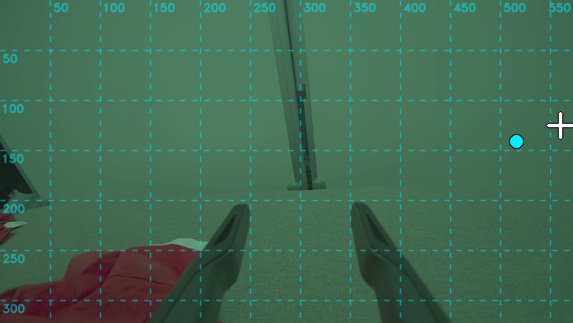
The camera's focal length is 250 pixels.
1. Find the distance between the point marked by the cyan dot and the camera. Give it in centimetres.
58.4
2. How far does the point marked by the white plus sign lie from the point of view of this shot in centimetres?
54.8
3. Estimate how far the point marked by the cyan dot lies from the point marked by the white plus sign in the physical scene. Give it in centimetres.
9.4
